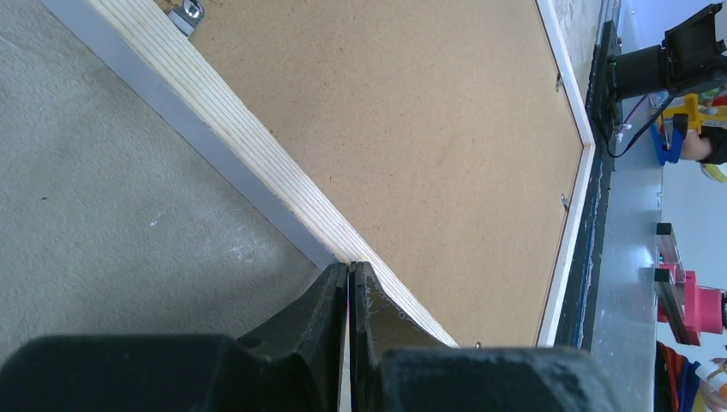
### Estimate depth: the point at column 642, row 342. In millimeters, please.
about 656 millimeters

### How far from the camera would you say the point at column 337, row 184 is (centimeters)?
about 16.0 centimeters

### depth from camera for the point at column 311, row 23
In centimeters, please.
about 15.4 centimeters

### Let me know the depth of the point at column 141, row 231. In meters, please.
about 0.112 meters

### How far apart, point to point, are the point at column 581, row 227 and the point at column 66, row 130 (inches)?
about 18.1 inches

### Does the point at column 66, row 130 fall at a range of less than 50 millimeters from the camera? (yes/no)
no

